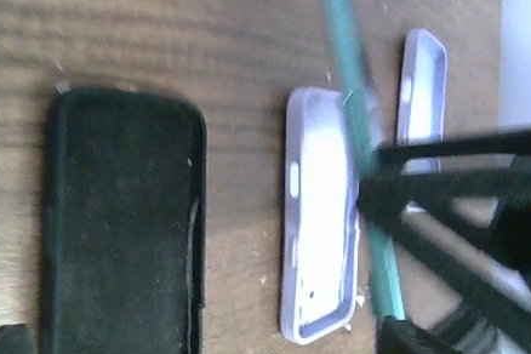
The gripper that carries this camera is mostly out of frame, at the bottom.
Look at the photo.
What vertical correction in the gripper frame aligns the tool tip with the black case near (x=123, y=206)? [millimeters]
Down: 20mm.
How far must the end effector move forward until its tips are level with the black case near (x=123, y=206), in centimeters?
9.8cm.
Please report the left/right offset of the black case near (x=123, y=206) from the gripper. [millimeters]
Left: 33mm.
